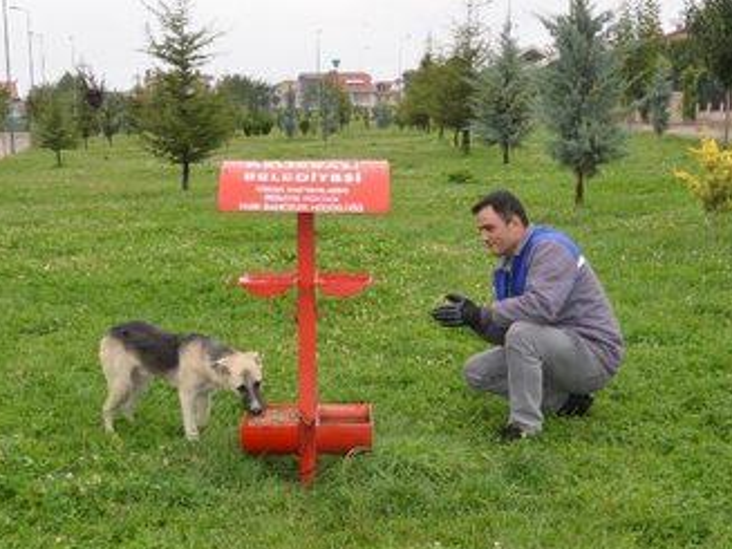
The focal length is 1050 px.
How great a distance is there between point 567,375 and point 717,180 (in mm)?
7697

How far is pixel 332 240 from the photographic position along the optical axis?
14.5m

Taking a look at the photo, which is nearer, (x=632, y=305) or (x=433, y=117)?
(x=632, y=305)

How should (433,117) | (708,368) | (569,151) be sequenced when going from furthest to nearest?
(433,117)
(569,151)
(708,368)

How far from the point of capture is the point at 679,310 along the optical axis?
10.1 meters

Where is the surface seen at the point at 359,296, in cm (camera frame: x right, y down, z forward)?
(-7, 24, 1110)

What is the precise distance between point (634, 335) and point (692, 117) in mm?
59889

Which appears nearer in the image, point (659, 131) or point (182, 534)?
point (182, 534)

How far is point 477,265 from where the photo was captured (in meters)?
12.8

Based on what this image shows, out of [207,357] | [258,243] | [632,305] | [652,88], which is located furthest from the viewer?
[652,88]

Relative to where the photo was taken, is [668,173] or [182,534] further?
[668,173]

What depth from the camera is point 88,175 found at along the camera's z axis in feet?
102

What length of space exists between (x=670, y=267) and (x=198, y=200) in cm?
1119

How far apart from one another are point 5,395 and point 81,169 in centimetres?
2911

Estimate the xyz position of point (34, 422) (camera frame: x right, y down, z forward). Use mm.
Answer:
(-2265, 1010, 7076)

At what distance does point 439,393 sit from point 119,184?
20142 mm

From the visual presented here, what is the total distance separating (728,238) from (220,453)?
952cm

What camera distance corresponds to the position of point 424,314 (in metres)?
10.2

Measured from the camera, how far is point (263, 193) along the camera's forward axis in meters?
5.72

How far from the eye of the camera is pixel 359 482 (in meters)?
5.95

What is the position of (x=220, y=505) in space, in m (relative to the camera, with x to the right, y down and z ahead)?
(-0.81, 1.28, 5.75)

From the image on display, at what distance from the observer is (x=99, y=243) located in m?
14.6

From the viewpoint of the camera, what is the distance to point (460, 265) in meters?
12.8
